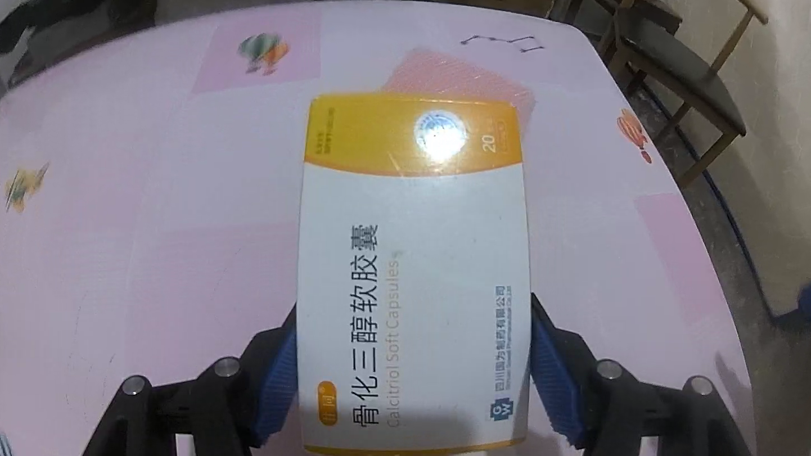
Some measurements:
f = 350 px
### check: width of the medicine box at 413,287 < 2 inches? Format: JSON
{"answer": false}

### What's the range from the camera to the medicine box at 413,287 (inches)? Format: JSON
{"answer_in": 3.8}

